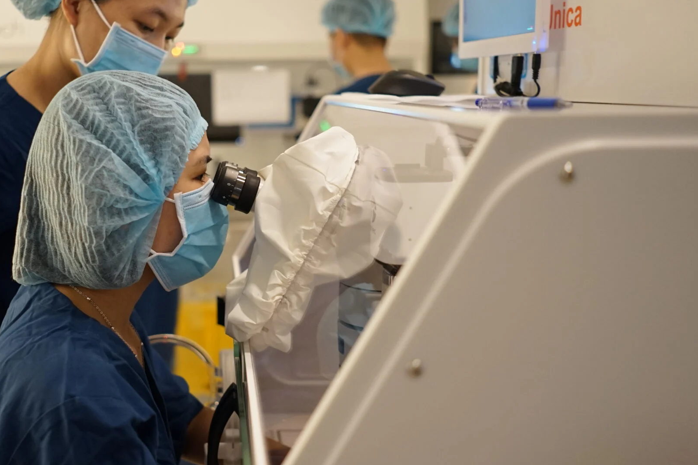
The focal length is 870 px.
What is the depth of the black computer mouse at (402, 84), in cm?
123.0
